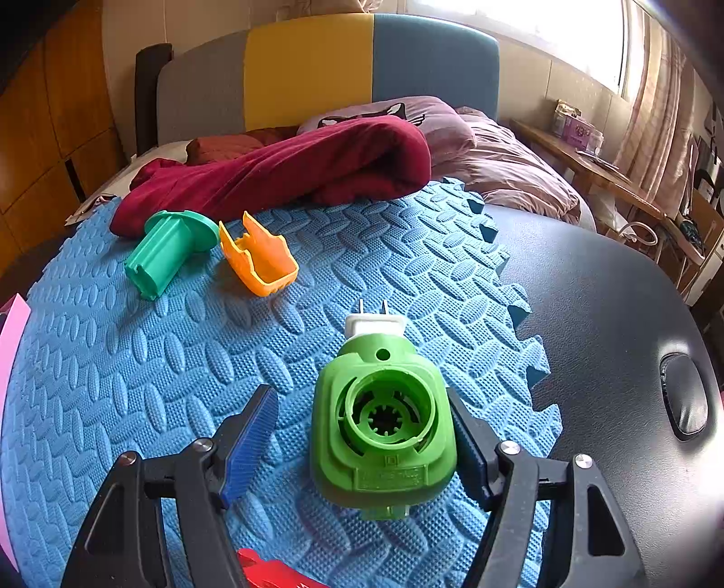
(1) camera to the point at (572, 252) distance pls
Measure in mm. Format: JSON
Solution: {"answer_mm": 225}
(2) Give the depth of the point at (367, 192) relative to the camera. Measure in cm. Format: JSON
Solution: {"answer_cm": 21.0}
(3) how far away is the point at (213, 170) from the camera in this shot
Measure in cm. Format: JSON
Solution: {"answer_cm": 21.0}
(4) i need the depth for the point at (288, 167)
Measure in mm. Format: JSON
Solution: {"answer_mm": 185}
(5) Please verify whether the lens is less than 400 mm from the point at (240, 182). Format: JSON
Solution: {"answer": true}
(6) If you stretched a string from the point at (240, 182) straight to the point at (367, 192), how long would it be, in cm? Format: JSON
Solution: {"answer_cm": 10.5}
